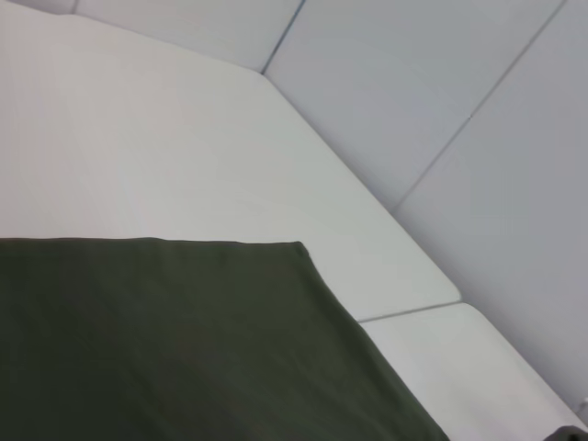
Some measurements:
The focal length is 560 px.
| nearer of the surface at (131, 405) and the surface at (334, 181) | The surface at (131, 405) |
| nearer of the surface at (373, 401) and the surface at (312, 135) | The surface at (373, 401) |
| nearer of the surface at (202, 315) and the surface at (568, 154) | The surface at (202, 315) |
